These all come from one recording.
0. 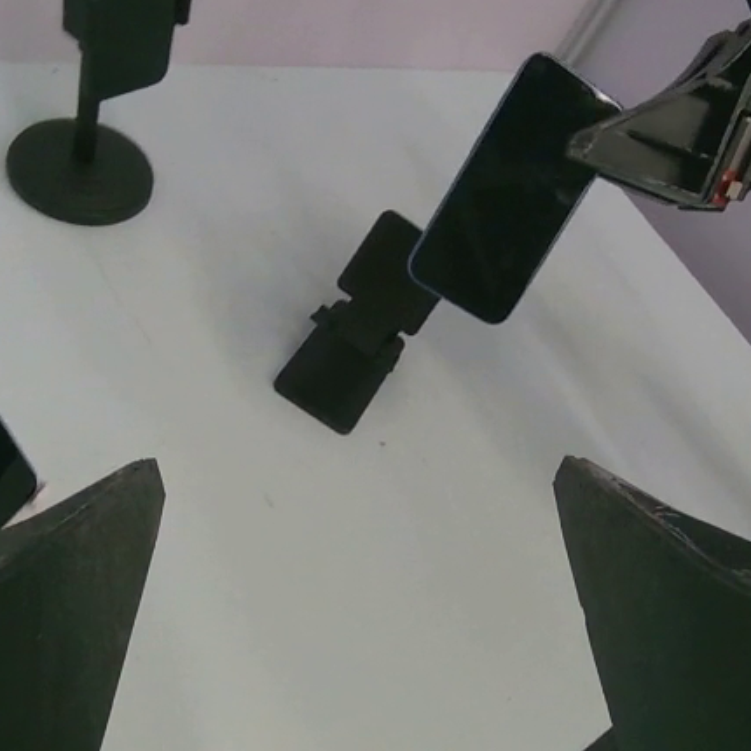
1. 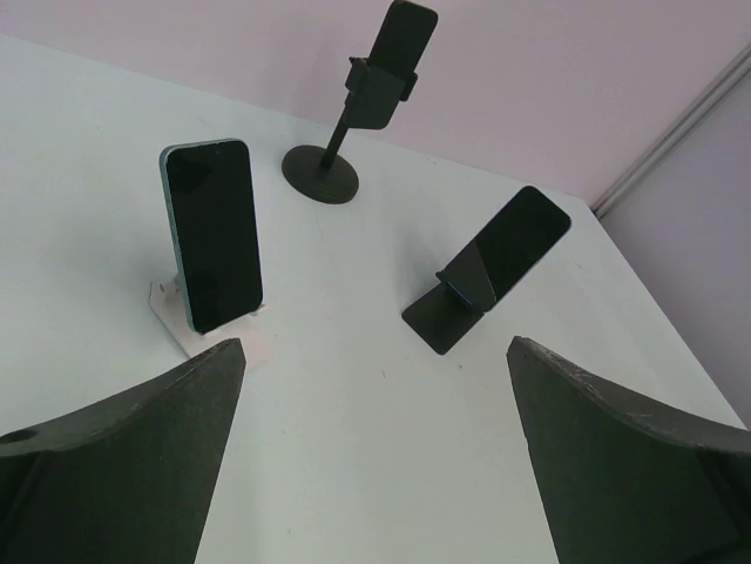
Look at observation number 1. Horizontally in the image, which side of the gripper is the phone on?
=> left
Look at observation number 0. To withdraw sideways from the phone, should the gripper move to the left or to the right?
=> left
